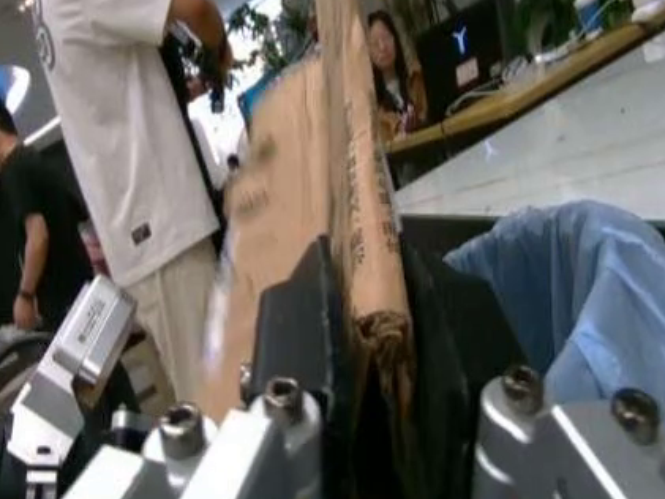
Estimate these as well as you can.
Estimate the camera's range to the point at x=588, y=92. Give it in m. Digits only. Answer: 0.82
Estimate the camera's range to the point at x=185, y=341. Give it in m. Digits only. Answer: 1.37
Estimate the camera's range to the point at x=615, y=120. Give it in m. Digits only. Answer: 0.58
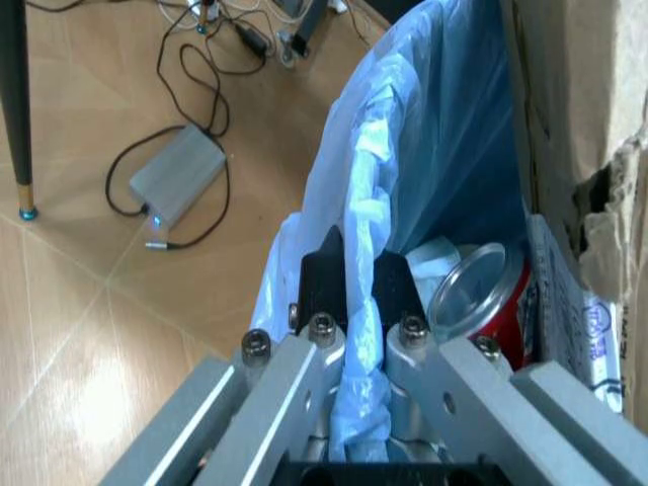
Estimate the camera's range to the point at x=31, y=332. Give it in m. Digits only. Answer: 0.69
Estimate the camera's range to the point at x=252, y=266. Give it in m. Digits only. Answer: 0.96
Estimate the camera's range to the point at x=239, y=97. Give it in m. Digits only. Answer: 1.19
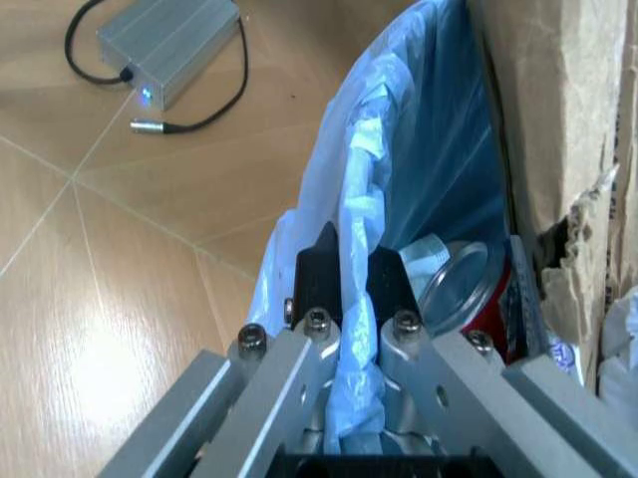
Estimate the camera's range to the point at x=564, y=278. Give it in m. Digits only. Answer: 0.12
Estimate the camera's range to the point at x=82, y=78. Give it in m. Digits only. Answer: 0.55
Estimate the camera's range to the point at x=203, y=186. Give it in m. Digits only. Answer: 0.57
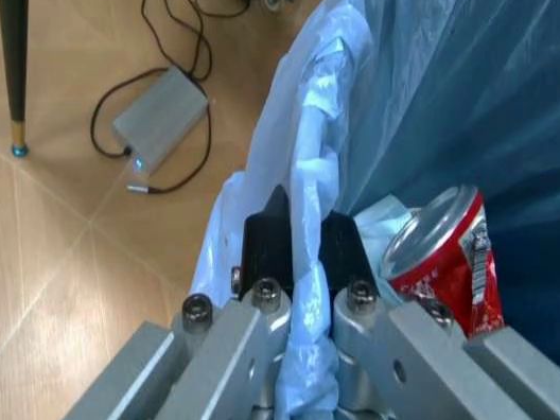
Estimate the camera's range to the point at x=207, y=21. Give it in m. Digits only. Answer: 1.19
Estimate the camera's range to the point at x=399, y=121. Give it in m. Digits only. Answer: 0.19
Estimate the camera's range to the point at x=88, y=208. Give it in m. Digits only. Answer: 0.81
